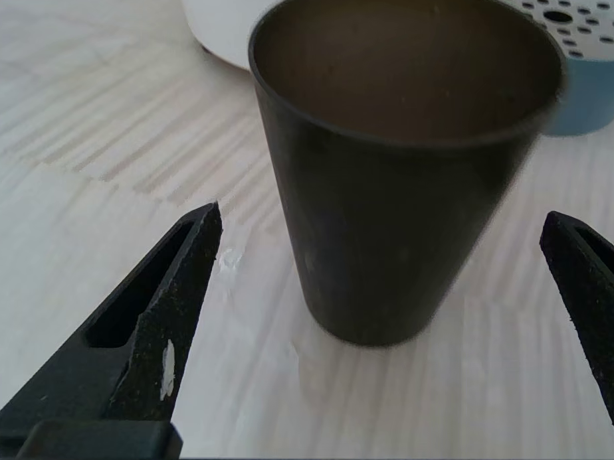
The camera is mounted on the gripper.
Need the closer of the point at (54,222) and the cup at (395,191) to the camera.
A. the point at (54,222)
B. the cup at (395,191)
B

How far does the camera sit from the point at (19,316)?
A. 21 cm
B. 31 cm
A

Can you tell how far the point at (396,224) is from the camera?
A. 12 cm
B. 22 cm
A

